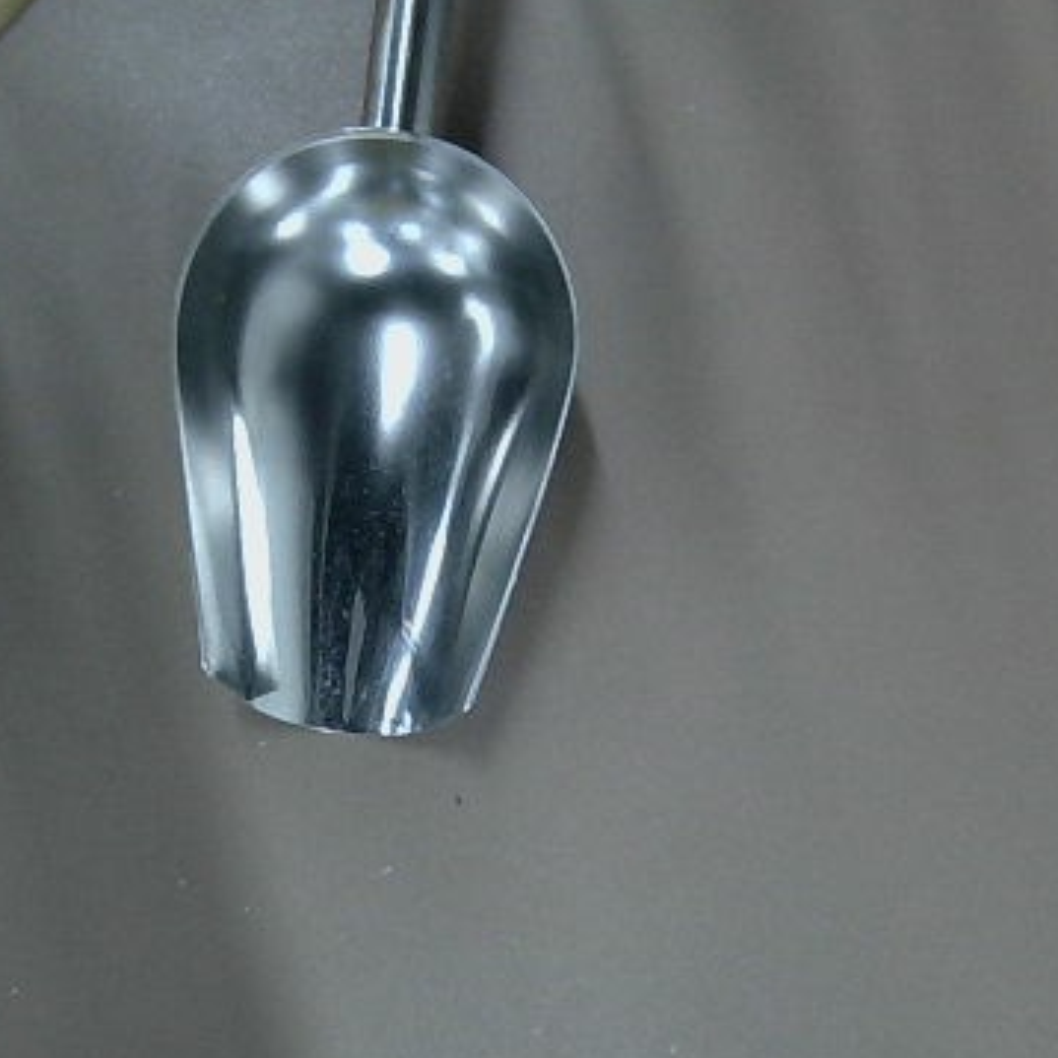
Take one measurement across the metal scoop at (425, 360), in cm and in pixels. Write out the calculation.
Actual size ≈ 9.6 cm
Opposite edges: (178, 360), (574, 360)
Apparent size = 574 − 178 = 396 px
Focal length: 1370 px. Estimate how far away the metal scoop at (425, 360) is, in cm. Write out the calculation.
Depth = focal length × actual size ÷ apparent size = 1370 × 9.6 ÷ 396 = 33.2 cm
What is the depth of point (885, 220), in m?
0.36
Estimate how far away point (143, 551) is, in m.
0.36
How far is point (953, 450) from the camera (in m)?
0.36
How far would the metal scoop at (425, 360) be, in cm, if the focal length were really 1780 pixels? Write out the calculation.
Depth = focal length × actual size ÷ apparent size = 1780 × 9.6 ÷ 396 = 43.2 cm
